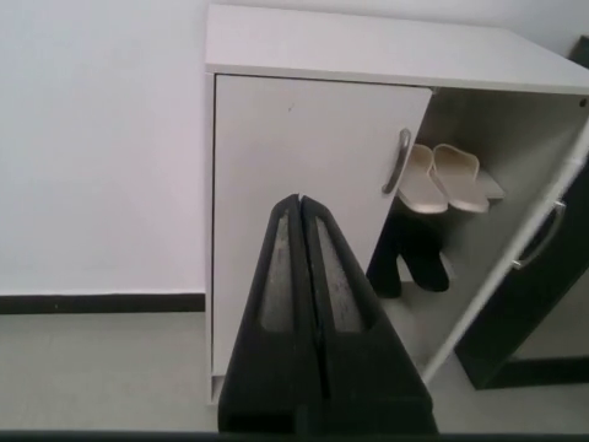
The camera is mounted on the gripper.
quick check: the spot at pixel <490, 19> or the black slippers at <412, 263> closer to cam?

From the camera's viewpoint, the closer of the spot at pixel <490, 19> and the black slippers at <412, 263> is the spot at pixel <490, 19>.

